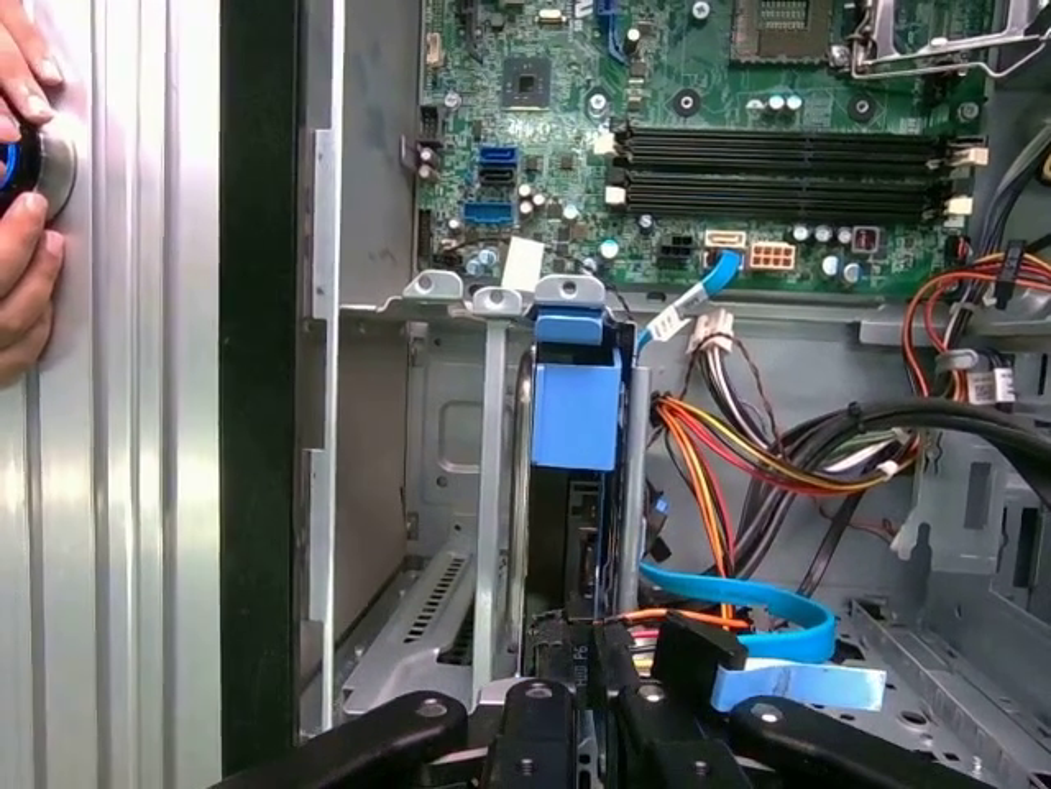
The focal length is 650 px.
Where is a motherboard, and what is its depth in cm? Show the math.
Position in the image: (644, 138)
Edges: (417, 134), (986, 153)
Apparent span = √((986 - 417)² + (153 - 134)²) = 569 px
Real span ≈ 24.1 cm
Depth = focal length × real span / apparent span = 650 × 24.1 / 569 = 27.5 cm
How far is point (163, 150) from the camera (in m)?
0.334
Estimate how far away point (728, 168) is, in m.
0.286
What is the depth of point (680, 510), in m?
0.319
